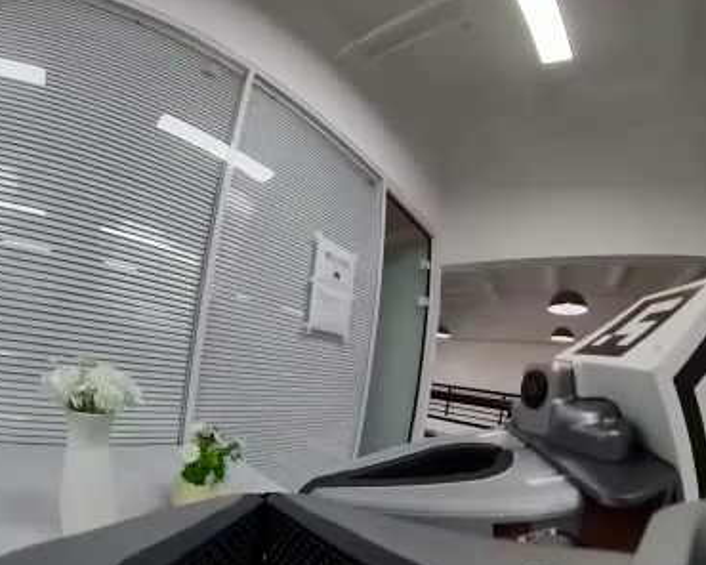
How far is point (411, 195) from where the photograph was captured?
2.499m

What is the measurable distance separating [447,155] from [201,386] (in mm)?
3371

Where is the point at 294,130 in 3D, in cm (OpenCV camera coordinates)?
(-26.7, -81.5, 148.6)

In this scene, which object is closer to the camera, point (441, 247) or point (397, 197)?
point (397, 197)

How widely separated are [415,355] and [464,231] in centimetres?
128.9

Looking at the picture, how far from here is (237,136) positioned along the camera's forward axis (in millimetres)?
1149

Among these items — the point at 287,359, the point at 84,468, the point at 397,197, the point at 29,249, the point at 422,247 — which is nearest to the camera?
the point at 84,468

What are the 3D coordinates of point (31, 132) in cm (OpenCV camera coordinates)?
(-89.7, -54.3, 50.9)

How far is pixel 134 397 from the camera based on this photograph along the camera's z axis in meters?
0.316

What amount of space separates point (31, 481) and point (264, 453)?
942mm

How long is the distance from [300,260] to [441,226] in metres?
2.041

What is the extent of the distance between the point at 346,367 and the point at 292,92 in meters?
1.532

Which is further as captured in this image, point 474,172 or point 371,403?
point 474,172

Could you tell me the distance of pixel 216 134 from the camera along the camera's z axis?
3.546 ft

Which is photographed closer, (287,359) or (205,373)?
(205,373)

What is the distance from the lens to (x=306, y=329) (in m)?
1.373

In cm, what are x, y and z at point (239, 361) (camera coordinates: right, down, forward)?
(-44.0, 30.7, 104.1)

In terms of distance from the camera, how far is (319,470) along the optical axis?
1.360 meters

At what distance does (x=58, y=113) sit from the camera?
1.901ft

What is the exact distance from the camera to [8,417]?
1.160 feet

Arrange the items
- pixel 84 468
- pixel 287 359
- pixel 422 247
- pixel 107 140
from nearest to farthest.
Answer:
1. pixel 84 468
2. pixel 107 140
3. pixel 287 359
4. pixel 422 247

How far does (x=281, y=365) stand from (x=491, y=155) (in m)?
2.994

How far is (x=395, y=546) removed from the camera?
2.17 inches
